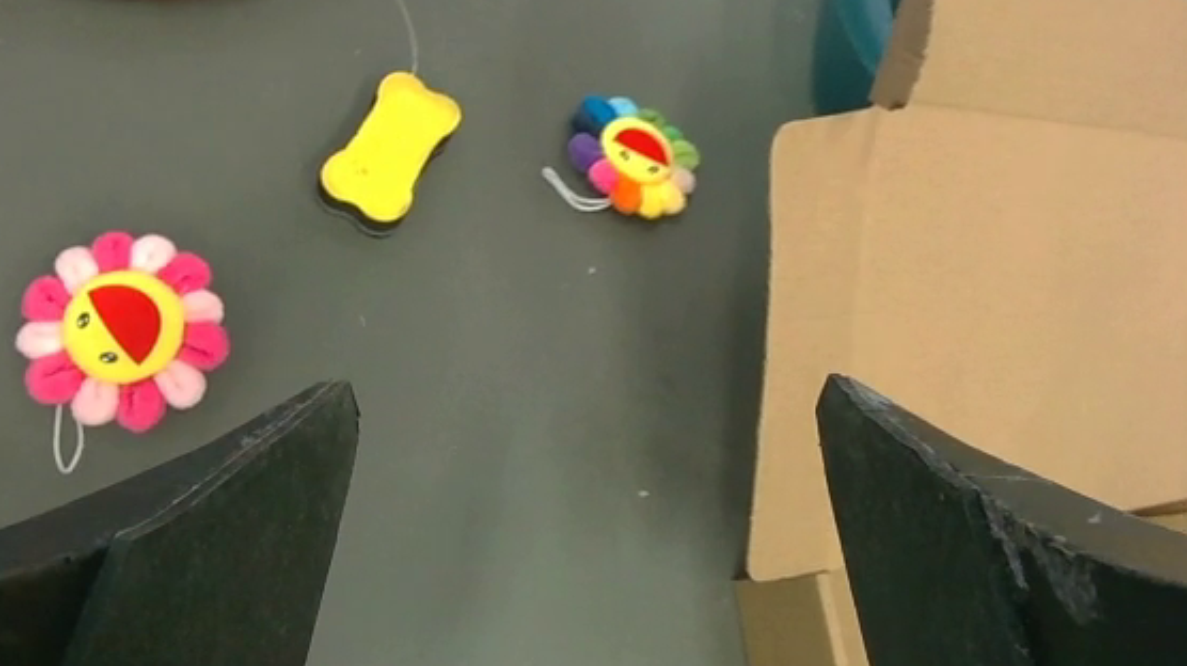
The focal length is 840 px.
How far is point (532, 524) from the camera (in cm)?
34.8
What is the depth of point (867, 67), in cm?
42.6
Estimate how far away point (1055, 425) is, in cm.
37.1
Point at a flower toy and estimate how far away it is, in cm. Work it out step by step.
Pixel: (632, 154)
Edges: (571, 137), (687, 195)
Size in the image = √((687 − 571)² + (195 − 137)²) = 130 px
True size ≈ 6.5 cm
Depth = focal length × true size ÷ size in the image = 840 × 6.5 ÷ 130 = 42.0 cm
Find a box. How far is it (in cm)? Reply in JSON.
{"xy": [1010, 244], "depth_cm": 34.5}
